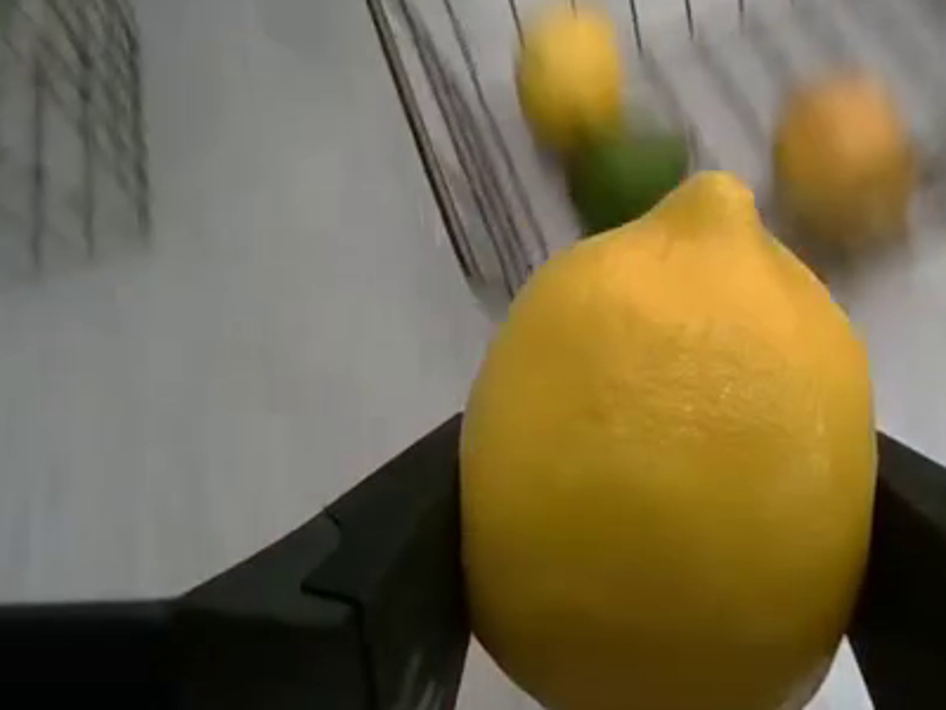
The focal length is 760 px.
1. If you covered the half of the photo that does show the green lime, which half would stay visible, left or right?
left
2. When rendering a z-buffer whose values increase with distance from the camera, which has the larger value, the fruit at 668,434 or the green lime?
the green lime
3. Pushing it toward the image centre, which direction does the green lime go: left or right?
left
